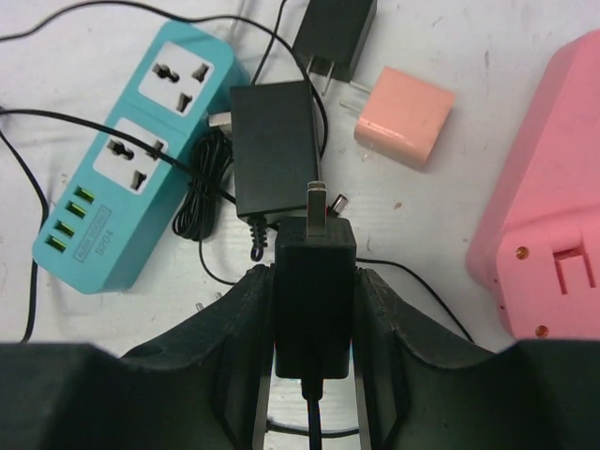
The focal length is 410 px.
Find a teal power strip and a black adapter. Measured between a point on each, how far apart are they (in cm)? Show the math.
Teal power strip: at (138, 155), depth ≈ 22.3 cm
Black adapter: at (276, 145), depth ≈ 21.1 cm
Offset in the image plane ≈ 7.7 cm
Depth offset = 22.3 − 21.1 = 1.2 cm
Straight-line distance = √(offset in the image plane² + depth offset²) = √(7.7² + 1.2²) = 7.8 cm
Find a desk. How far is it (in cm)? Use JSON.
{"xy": [489, 56], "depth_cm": 23.9}
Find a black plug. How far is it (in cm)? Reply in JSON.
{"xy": [314, 300], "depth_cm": 12.7}
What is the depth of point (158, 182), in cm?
22.0
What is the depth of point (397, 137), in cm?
21.4
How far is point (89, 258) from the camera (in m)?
0.220
